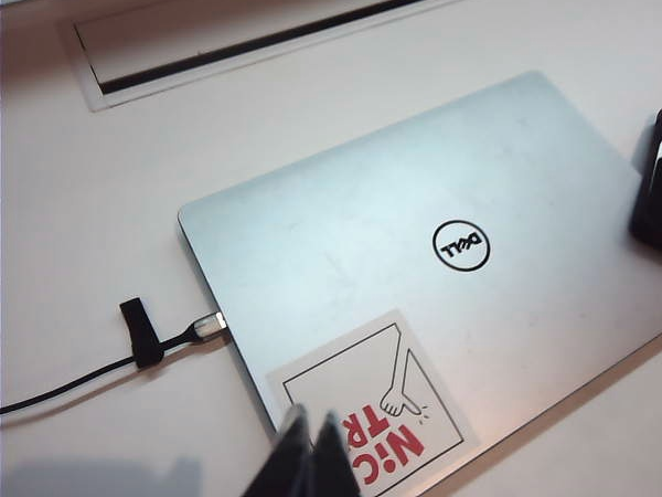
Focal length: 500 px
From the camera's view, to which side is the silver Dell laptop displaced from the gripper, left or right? Right
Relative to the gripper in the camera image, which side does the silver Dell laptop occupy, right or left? Right
